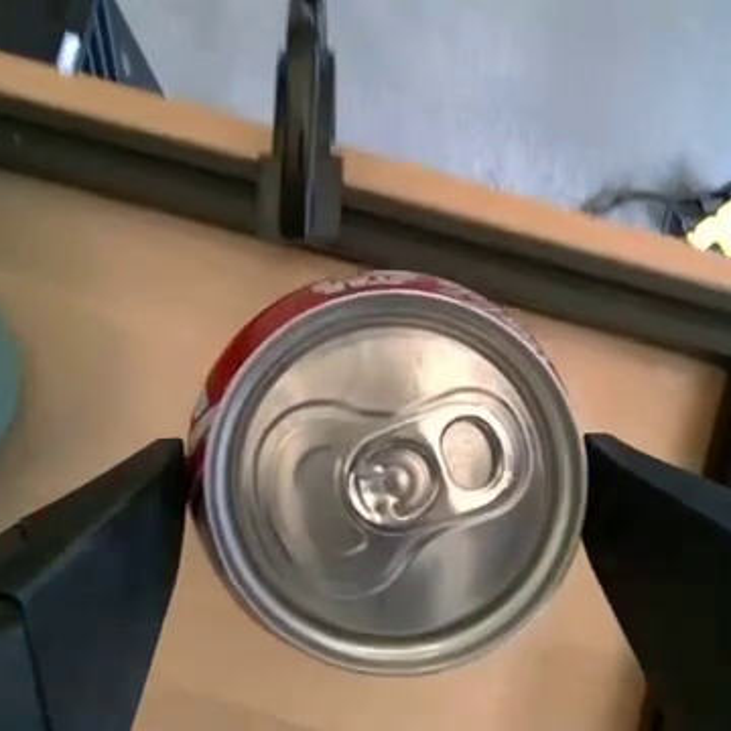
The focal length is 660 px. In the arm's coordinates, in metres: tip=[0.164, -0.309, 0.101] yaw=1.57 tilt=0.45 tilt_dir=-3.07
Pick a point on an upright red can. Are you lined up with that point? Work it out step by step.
Upright red can: pixel (384, 488)
Where the gripper would land: (388, 478)
Error right in the picture: about -0.001 m
Error up in the picture: about 0.000 m
Picture right, in the arm's axes = (cos(yaw), sin(yaw)) = (cos(1.57), sin(1.57)) = (0.001, 1.000)
Picture up, in the arm's axes = (-sin(yaw), cos(yaw)) = (-1.000, 0.001)
Move = error right * picture right + error up * picture up = -0.001 * (0.001, 1.000) + 0.000 * (-1.000, 0.001) = (0.000, -0.001) m
Target = tip + move = (0.164, -0.309) + (0.000, -0.001) = (0.164, -0.310) m
Distance to move = sqrt(0.000^2 + (-0.001)^2) = 0.001 m
Lined up (within 0.02 m)? 0.001 < 0.02, so yes
